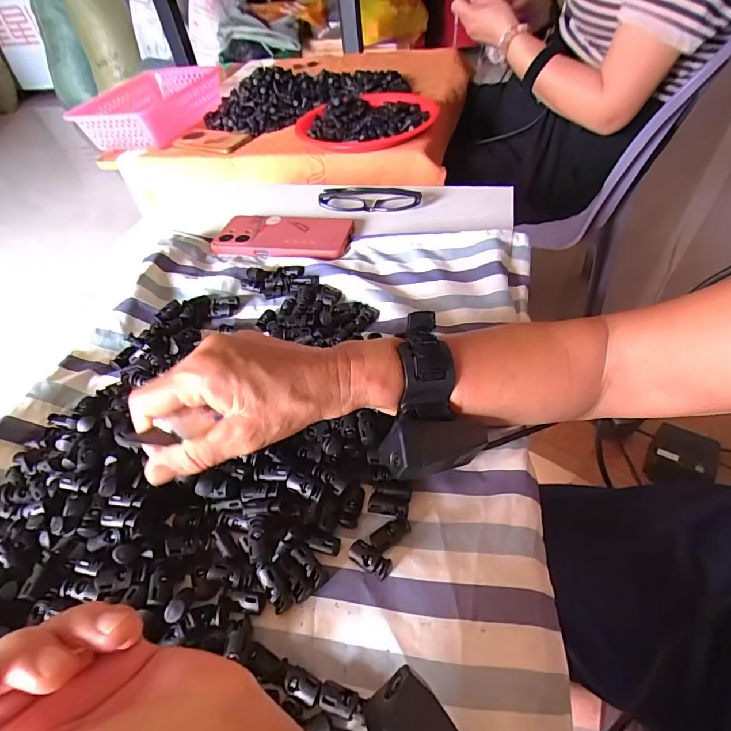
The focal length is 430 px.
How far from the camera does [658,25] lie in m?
0.621

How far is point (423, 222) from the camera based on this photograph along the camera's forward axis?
0.576 meters

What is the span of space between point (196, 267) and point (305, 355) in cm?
30.4

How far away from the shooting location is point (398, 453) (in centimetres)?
26.7

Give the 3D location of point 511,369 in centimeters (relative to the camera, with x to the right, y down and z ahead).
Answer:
(10.1, 0.3, 29.4)

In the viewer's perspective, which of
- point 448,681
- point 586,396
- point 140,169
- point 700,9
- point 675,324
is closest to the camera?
point 448,681

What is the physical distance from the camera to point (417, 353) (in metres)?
0.280

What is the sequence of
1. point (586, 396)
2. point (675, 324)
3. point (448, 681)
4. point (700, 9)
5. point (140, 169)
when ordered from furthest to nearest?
point (140, 169) → point (700, 9) → point (586, 396) → point (675, 324) → point (448, 681)

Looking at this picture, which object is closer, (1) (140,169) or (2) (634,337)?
(2) (634,337)

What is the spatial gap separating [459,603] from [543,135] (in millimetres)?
838

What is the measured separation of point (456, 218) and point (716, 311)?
1.271 ft

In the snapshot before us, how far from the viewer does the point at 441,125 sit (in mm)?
793

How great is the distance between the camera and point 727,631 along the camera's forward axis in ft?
0.981

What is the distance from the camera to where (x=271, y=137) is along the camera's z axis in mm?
828

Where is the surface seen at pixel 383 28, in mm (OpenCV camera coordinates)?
(96, -1777, 2250)

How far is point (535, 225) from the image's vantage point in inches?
35.29

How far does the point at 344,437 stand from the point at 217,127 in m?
0.872

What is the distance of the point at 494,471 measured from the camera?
30.4 centimetres

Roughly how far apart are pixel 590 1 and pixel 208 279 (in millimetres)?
795

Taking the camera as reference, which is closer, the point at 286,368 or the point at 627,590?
the point at 286,368

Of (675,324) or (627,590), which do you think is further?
(627,590)

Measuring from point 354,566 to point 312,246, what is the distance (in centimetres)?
35.6

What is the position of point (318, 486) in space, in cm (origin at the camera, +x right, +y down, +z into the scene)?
(-3.2, 8.2, 28.8)
